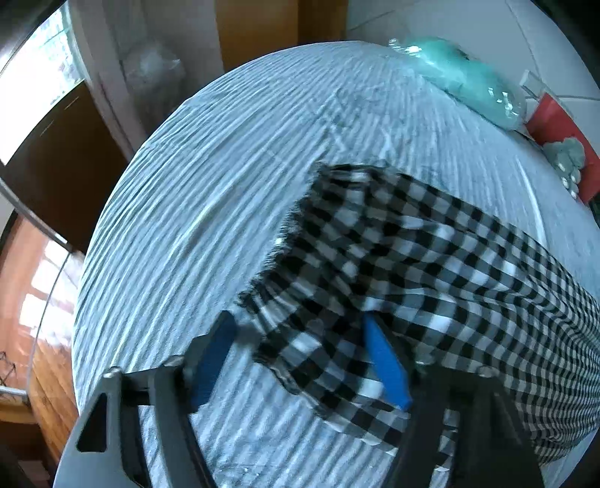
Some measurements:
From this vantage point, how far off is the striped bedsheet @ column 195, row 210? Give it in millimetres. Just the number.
177
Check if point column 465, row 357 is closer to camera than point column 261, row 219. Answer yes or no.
Yes.
